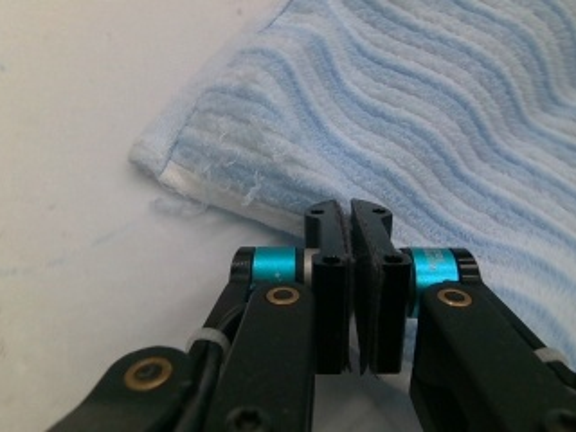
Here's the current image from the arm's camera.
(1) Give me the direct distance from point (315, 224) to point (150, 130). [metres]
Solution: approx 0.075 metres
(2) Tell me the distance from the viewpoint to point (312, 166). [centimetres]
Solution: Point (312, 166) sits about 10.3 centimetres away.
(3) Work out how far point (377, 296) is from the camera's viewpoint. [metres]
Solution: 0.073 metres.
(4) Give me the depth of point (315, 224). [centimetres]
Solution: Around 8.9 centimetres.
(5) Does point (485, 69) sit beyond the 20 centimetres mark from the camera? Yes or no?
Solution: No.
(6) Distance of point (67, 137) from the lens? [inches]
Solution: It's about 5.4 inches away.
